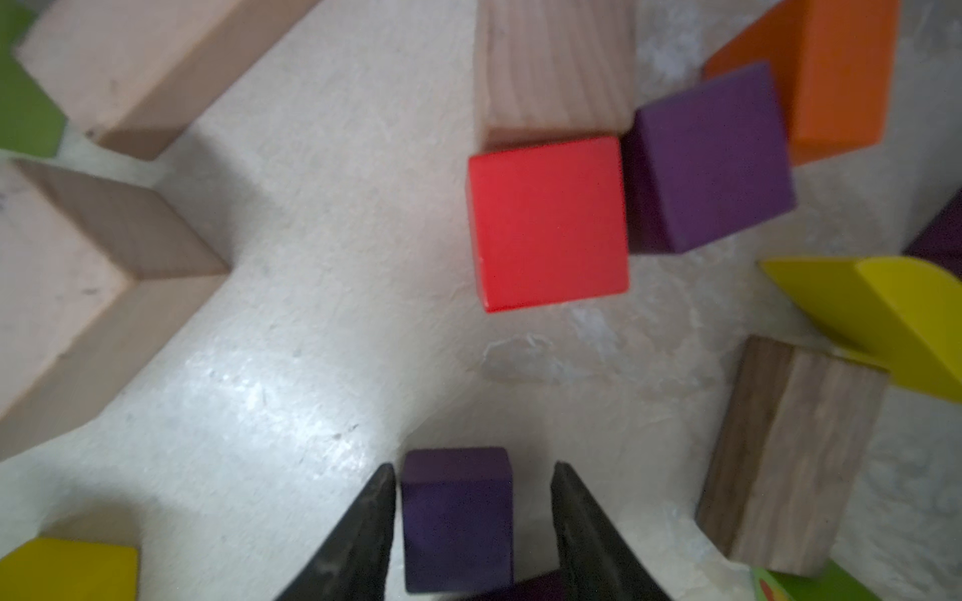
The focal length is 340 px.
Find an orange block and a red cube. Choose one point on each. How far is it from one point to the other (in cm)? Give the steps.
Orange block: at (832, 78), depth ≈ 6.9 cm
Red cube: at (547, 224), depth ≈ 6.8 cm
Offset across the image ≈ 6.5 cm
Depth offset = 6.9 - 6.8 = 0.1 cm
Distance = √(offset across the image² + depth offset²) = √(6.5² + 0.1²) = 6.5 cm
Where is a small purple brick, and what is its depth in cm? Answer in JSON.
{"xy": [454, 514], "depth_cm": 8.7}
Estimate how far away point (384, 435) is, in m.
0.102
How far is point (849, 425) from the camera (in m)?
0.092
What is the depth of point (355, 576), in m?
0.065
